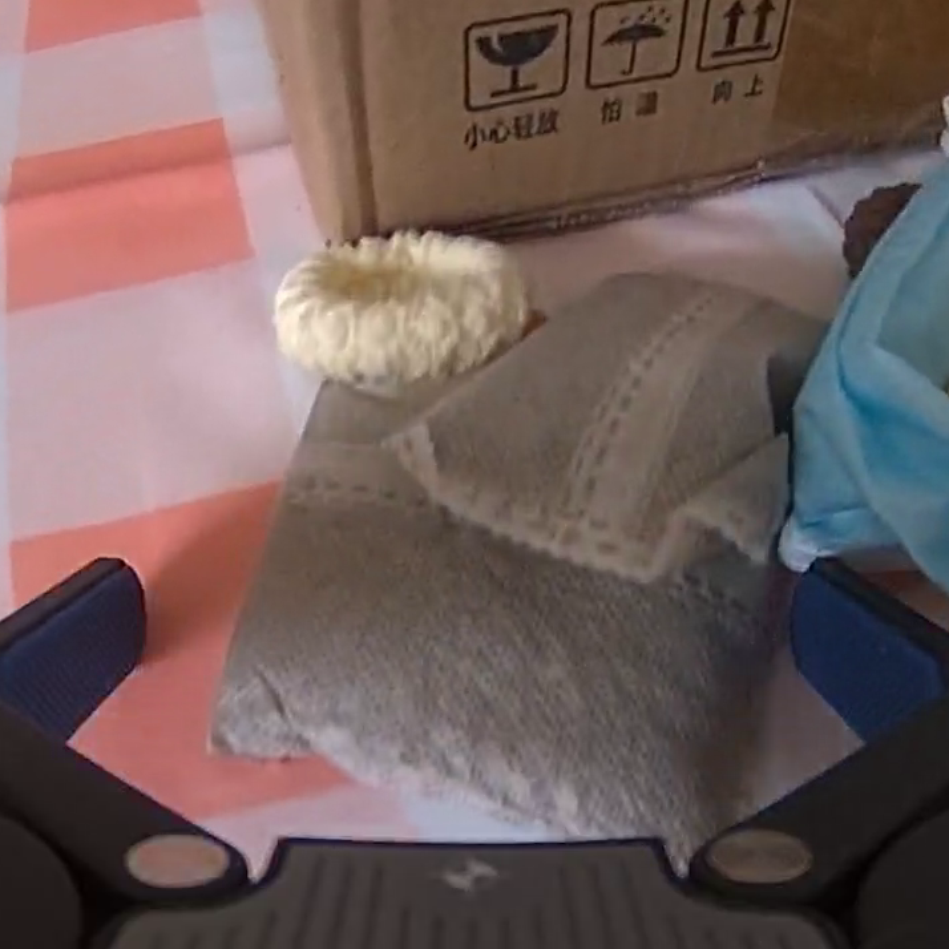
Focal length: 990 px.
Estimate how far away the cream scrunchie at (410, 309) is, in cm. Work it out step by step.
Actual span ≈ 4.5 cm
Edge pixels: (277, 339), (521, 278)
Apparent span = sqrt((521 - 277)^2 + (339 - 278)^2) = 252 px
Depth = focal length * actual span / apparent span = 990 * 4.5 / 252 = 17.7 cm
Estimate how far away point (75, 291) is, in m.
0.197
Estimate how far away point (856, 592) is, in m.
0.117
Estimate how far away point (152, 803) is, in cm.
6.6
